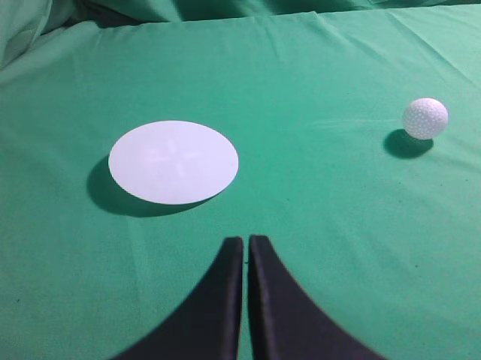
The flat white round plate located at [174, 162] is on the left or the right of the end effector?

left

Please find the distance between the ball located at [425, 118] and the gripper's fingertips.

30 cm

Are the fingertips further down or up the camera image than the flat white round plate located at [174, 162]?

down

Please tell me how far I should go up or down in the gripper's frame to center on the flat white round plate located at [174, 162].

down 5 cm

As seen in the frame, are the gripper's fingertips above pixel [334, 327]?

yes

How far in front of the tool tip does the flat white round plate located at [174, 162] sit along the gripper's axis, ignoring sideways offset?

23 cm

